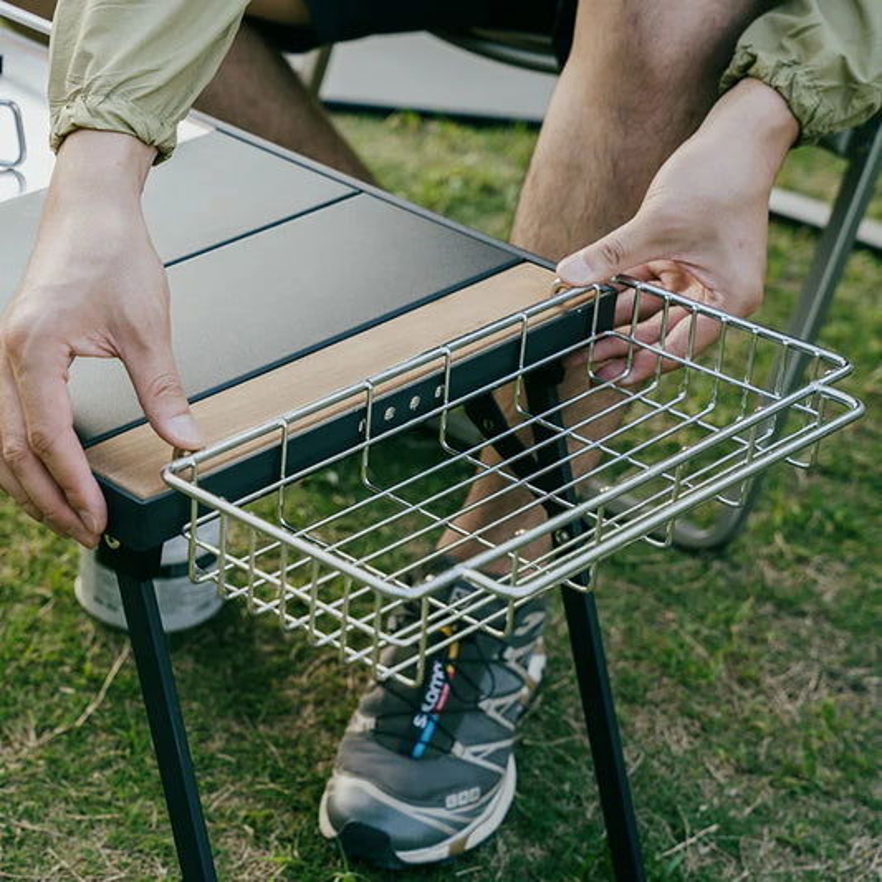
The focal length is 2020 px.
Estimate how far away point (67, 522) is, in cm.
106.5
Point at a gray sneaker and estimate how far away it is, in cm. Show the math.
Position in the image: (436, 750)
Opposite edges: (356, 853), (541, 598)
Size in the image = sqrt((541 - 356)^2 + (853 - 598)^2) = 315 px
Actual size: about 22.5 cm
Depth = focal length * actual size / size in the image = 2020 * 22.5 / 315 = 144.3 cm
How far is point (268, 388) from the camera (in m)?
1.144
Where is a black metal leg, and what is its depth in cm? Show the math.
Position in the image: (167, 727)
Opposite edges: (131, 575), (201, 879)
Size in the image = sqrt((201 - 131)^2 + (879 - 575)^2) = 312 px
Actual size: about 17.5 cm
Depth = focal length * actual size / size in the image = 2020 * 17.5 / 312 = 113.3 cm
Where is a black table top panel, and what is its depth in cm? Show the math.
Position in the image: (290, 297)
Opposite edges: (71, 393), (502, 247)
Size in the image = sqrt((502 - 71)^2 + (393 - 247)^2) = 455 px
Actual size: about 27.9 cm
Depth = focal length * actual size / size in the image = 2020 * 27.9 / 455 = 123.9 cm
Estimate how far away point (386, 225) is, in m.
1.306
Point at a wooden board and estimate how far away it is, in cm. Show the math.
Position in the image: (321, 373)
Opposite edges: (96, 472), (550, 273)
Size in the image = sqrt((550 - 96)^2 + (472 - 273)^2) = 496 px
Actual size: about 28.5 cm
Depth = focal length * actual size / size in the image = 2020 * 28.5 / 496 = 116.1 cm
